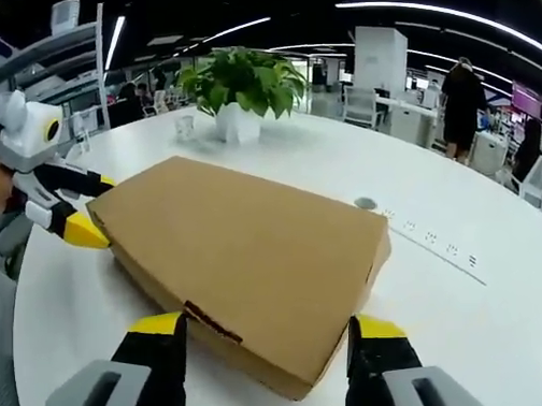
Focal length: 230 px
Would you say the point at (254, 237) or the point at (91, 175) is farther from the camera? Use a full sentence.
Of the point at (254, 237) and the point at (91, 175), the more distant from the viewpoint is the point at (91, 175).

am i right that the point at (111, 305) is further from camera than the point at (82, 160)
No

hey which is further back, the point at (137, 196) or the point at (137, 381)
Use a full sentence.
Of the point at (137, 196) and the point at (137, 381), the more remote from the camera is the point at (137, 196).

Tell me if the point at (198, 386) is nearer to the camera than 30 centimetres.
Yes

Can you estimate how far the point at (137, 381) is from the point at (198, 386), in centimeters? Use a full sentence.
The distance from the point at (198, 386) to the point at (137, 381) is 13.3 centimetres.

